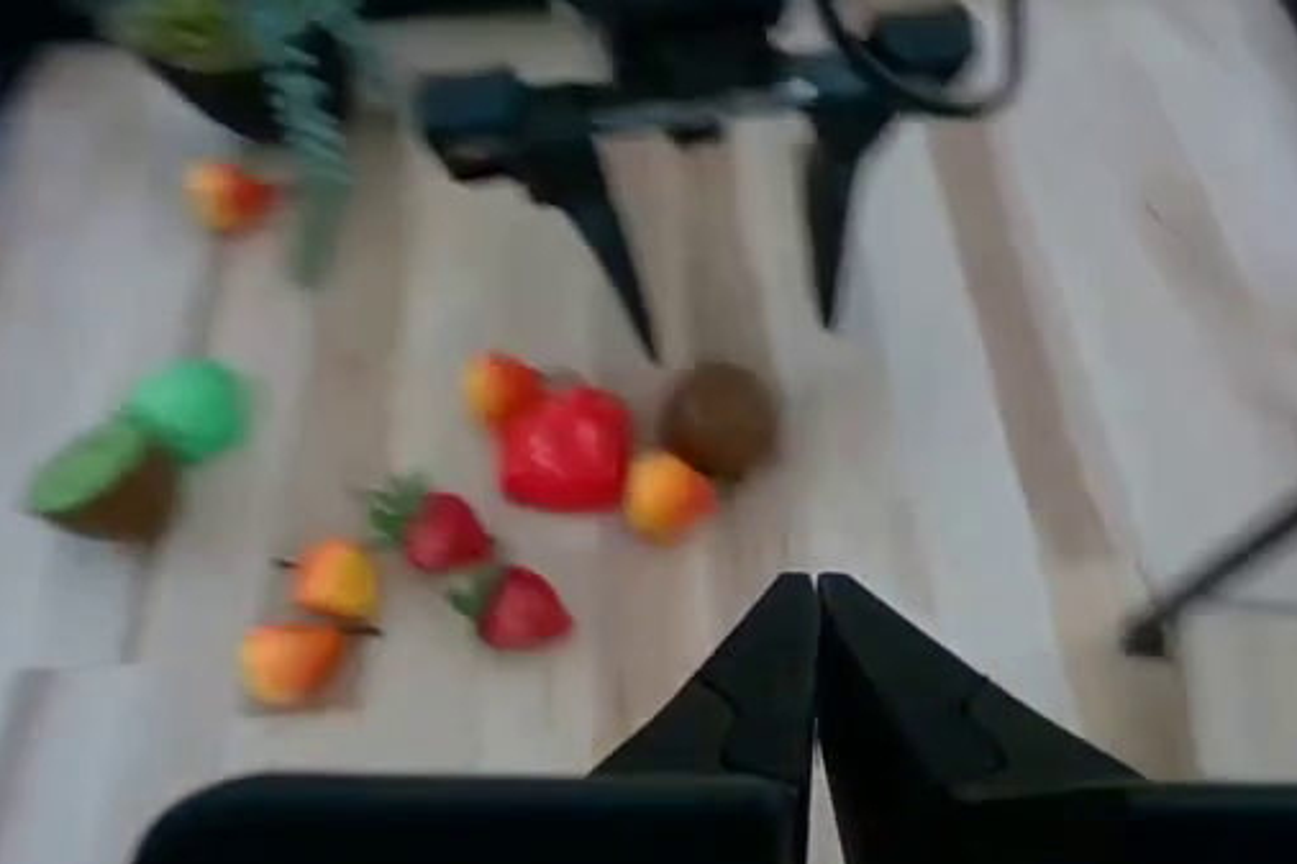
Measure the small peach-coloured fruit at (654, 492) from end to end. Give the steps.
Physical span ≈ 3.2 cm
Edges: (629, 476), (697, 522)
Apparent span = sqrt((697 - 629)^2 + (522 - 476)^2) = 82 px
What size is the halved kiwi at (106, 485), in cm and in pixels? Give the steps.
Physical span ≈ 4.6 cm
Edges: (86, 534), (133, 424)
Apparent span = sqrt((133 - 86)^2 + (534 - 424)^2) = 120 px
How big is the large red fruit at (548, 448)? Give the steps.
Physical span ≈ 5.2 cm
Edges: (501, 448), (629, 448)
Apparent span = 629 - 501 = 128 px
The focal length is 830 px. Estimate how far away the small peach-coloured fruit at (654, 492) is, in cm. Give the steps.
Depth = focal length * physical span / apparent span = 830 * 3.2 / 82 = 32.4 cm
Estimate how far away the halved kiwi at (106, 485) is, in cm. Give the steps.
Depth = focal length * physical span / apparent span = 830 * 4.6 / 120 = 31.8 cm
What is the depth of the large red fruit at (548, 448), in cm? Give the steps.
Depth = focal length * physical span / apparent span = 830 * 5.2 / 128 = 33.7 cm
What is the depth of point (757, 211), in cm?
41.8
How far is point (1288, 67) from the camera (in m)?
0.459
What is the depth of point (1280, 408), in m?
0.359
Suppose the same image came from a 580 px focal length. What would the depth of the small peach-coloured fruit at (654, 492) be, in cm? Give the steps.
Depth = focal length * physical span / apparent span = 580 * 3.2 / 82 = 22.6 cm
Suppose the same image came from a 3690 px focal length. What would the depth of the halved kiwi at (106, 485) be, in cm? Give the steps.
Depth = focal length * physical span / apparent span = 3690 * 4.6 / 120 = 141.4 cm
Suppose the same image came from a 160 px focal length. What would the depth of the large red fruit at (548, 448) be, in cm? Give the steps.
Depth = focal length * physical span / apparent span = 160 * 5.2 / 128 = 6.5 cm
